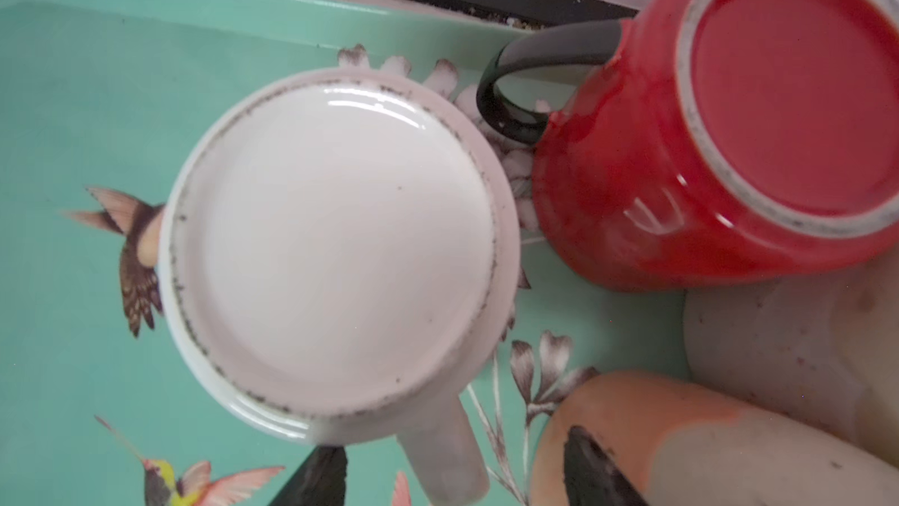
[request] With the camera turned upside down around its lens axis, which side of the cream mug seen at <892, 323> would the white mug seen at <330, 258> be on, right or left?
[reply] right
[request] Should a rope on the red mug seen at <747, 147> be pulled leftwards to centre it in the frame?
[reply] yes
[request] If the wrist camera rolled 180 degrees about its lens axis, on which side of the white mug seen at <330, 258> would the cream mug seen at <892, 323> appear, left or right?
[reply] left
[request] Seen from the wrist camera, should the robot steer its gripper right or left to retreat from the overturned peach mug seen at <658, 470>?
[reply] left
